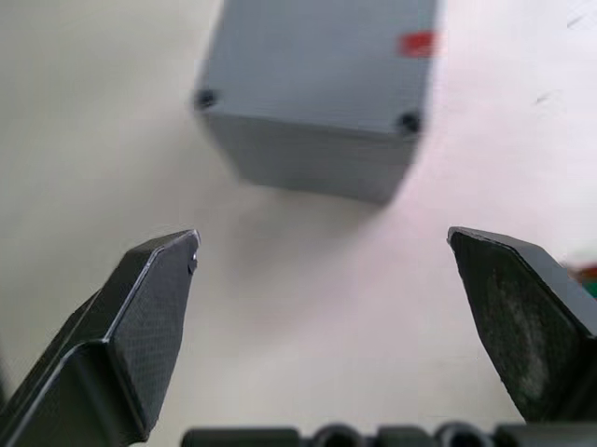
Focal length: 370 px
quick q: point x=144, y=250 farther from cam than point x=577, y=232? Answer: No.
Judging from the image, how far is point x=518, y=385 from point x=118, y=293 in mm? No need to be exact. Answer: 80 mm.
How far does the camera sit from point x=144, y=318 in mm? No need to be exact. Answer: 69 mm.
